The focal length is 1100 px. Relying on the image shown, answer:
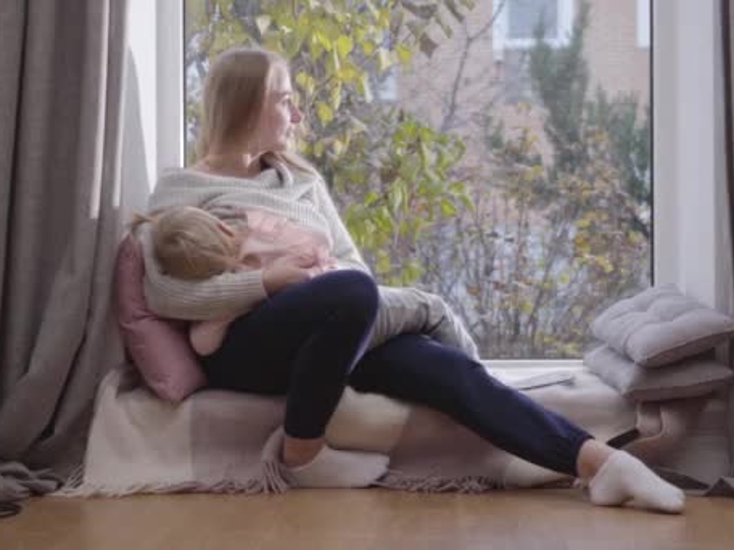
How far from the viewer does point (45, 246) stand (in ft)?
7.97

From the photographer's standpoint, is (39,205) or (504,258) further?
(504,258)

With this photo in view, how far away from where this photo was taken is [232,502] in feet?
7.05

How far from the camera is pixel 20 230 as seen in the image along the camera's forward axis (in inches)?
93.7

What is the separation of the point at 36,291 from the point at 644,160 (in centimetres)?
159

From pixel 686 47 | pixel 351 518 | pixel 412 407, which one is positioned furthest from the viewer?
pixel 686 47

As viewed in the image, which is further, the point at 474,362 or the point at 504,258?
the point at 504,258

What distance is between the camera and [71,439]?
2.41 metres

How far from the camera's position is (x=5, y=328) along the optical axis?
7.87 feet

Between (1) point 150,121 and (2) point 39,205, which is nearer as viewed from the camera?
(2) point 39,205

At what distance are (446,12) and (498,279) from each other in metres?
0.73

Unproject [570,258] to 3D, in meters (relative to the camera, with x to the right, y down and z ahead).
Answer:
(0.55, -0.05, 2.96)

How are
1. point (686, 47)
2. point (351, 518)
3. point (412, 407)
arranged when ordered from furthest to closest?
1. point (686, 47)
2. point (412, 407)
3. point (351, 518)

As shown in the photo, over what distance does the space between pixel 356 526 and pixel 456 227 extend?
1236mm

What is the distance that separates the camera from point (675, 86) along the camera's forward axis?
9.39 feet

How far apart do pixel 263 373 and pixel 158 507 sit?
1.22 ft

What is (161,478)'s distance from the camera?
90.2 inches

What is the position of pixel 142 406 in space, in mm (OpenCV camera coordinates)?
(-481, 281, 2374)

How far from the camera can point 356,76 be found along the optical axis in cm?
295

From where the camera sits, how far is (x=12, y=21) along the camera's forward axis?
2356mm

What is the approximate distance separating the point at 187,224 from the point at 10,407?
53cm

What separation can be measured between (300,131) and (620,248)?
0.91 m

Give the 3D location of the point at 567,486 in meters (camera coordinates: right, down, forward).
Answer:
(0.42, 0.44, 2.29)
